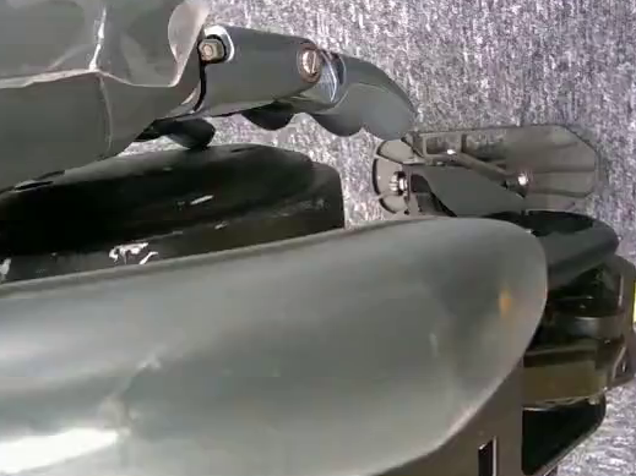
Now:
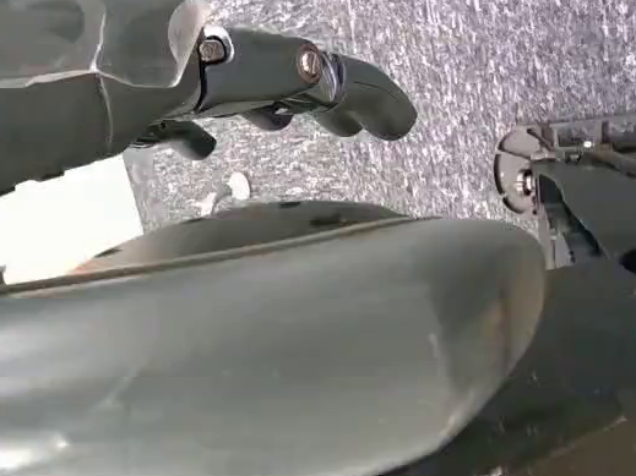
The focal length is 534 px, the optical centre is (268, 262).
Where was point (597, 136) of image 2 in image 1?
[457, 146]
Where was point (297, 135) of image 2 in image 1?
hidden
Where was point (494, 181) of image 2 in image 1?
[372, 183]
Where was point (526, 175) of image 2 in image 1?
[399, 177]
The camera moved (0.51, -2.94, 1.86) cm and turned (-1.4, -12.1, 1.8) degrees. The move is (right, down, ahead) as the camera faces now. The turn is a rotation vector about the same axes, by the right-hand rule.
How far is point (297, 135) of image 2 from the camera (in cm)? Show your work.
In image 1: hidden, so can't triangulate
Depth ≈ 83.9 cm
